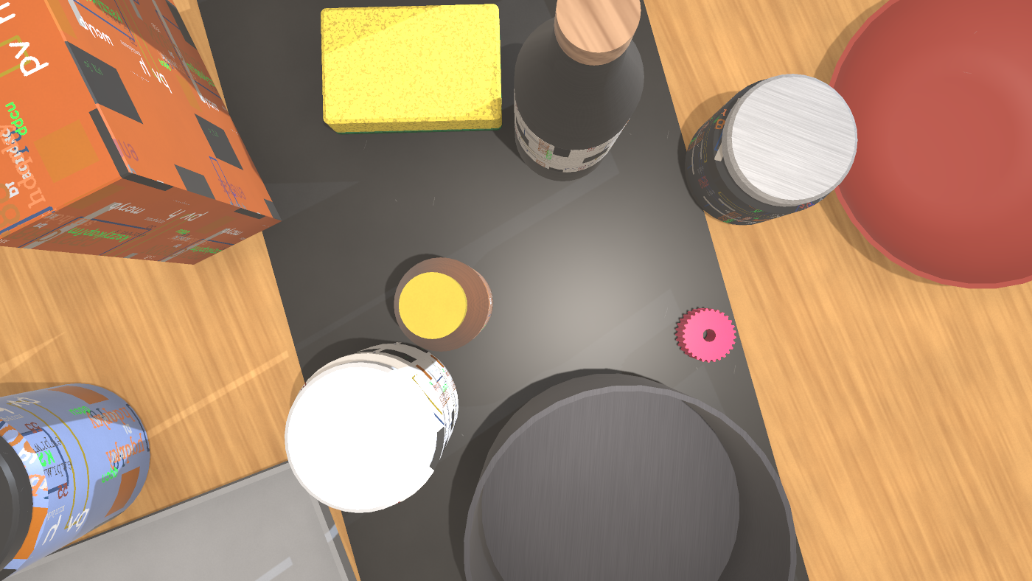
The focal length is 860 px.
What is the distance between the jar at 772,150 and the spot at pixel 515,562, measured point to point (centimetres)? Round it.

roughly 29 cm

Work out whether the jar at 772,150 or the sponge at 411,68 is the more distant one.

the sponge

What's the distance to the bottle at 442,304 from the camera position (centimetres)? Round it.

roughly 39 cm

Compare the depth of the spot at pixel 55,418 and the spot at pixel 41,384; which is closer to the camera?

the spot at pixel 55,418

Out of the spot at pixel 515,562 and the spot at pixel 11,467, which is closer in?

the spot at pixel 11,467

If I'm looking through this camera, how far away is the spot at pixel 919,421 (centimetres)? Round it.

roughly 54 cm

Give me the depth of the spot at pixel 162,55. [centimetres] Round it.

roughly 45 cm

